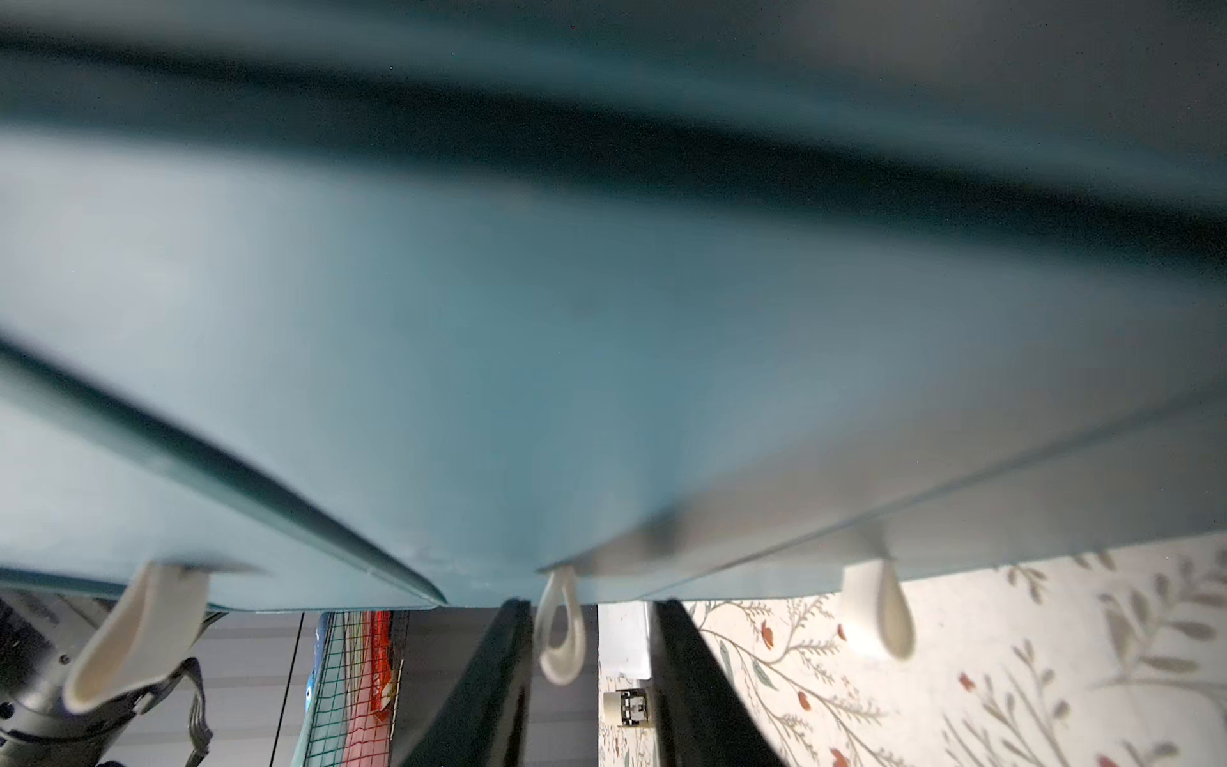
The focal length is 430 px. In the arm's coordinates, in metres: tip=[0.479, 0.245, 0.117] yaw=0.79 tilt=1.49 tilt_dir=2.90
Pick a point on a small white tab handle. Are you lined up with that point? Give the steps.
Small white tab handle: at (142, 640)
Where the gripper would land, going straight down: (600, 623)
Gap right in the picture ≈ 0.003 m
Gap up in the picture ≈ -0.004 m
Picture right, in the arm's axes = (cos(yaw), sin(yaw)) = (cos(0.79), sin(0.79)) = (0.704, 0.710)
Picture up, in the arm's axes = (-sin(yaw), cos(yaw)) = (-0.710, 0.704)
Move = gap right × picture right + gap up × picture up = 0.003 × (0.704, 0.710) + (-0.004) × (-0.710, 0.704) = (0.005, -0.001) m
Target = tip + move = (0.479, 0.245) + (0.005, -0.001) = (0.484, 0.244) m
Distance to move = √(0.005² + (-0.001)²) = 0.005 m
Lined up (within 0.02 m)? 0.005 < 0.02, so yes
